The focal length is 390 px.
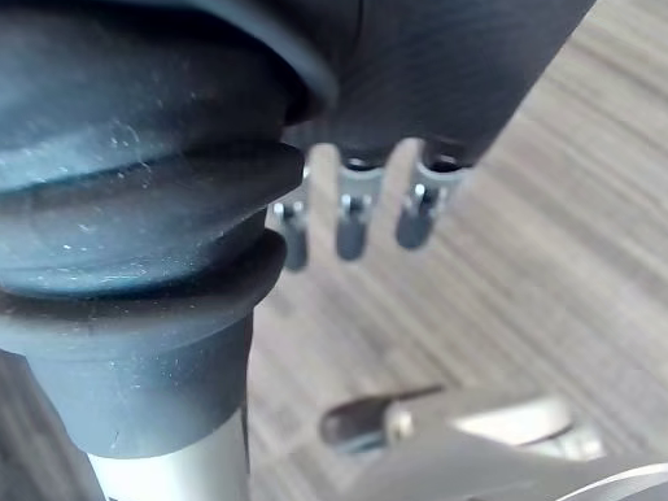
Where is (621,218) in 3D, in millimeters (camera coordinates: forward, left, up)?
(582, -401, 42)

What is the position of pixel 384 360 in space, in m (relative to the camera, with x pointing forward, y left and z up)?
(0.553, -0.072, -0.157)

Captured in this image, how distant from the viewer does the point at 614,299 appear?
544 mm

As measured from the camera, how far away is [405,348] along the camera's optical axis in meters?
0.554

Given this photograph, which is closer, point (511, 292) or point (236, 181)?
point (236, 181)

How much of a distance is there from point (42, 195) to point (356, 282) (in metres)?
0.557

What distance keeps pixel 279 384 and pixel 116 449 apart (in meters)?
0.529

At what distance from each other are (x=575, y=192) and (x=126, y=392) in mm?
672

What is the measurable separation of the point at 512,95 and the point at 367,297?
0.511 meters

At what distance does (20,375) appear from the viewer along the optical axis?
590 millimetres

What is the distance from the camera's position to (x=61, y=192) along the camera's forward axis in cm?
4.7

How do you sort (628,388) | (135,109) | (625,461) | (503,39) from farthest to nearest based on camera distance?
(628,388)
(625,461)
(503,39)
(135,109)

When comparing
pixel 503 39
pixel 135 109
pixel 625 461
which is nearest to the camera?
pixel 135 109

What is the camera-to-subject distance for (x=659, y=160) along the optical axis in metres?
0.605

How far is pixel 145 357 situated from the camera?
0.059 m

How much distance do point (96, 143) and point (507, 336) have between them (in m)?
0.578

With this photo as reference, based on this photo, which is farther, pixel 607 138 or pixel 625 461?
pixel 607 138

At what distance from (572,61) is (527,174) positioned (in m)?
0.220

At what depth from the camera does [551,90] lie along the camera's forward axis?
671 mm

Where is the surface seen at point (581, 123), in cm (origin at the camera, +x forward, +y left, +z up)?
(64.2, -37.6, 19.0)

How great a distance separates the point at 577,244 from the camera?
0.576 meters

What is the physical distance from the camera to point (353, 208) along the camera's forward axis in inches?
7.01
